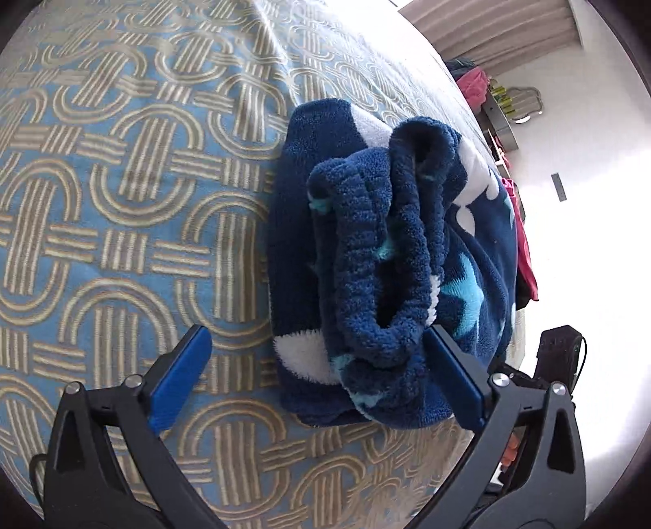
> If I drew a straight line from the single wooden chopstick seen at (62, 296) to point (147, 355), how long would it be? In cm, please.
No single wooden chopstick in view.
> Give a pixel on a bed, and its distance along the optical axis in cm.
(122, 204), 9.3cm
